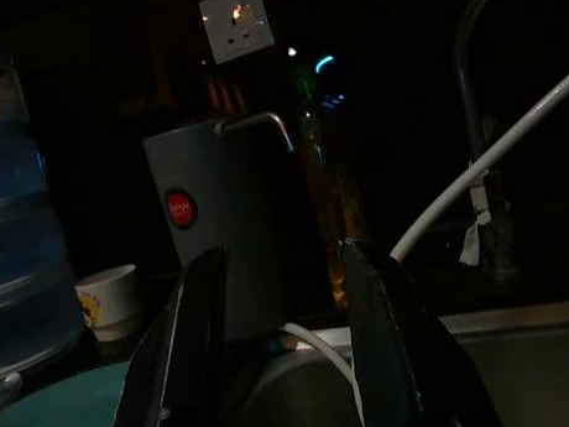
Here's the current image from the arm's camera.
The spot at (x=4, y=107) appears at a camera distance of 62.5 cm.
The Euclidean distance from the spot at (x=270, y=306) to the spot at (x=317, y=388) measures 9.9 cm.
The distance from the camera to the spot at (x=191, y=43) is 64.3 cm.
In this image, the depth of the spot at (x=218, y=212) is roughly 53.1 cm.
